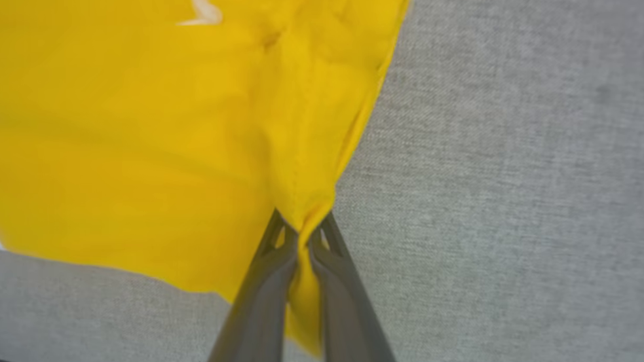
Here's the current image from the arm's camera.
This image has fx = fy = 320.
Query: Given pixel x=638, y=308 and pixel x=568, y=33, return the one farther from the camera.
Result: pixel x=638, y=308
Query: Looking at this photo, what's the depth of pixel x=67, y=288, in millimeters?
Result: 127
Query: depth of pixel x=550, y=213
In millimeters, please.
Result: 117
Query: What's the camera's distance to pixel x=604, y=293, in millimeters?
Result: 125
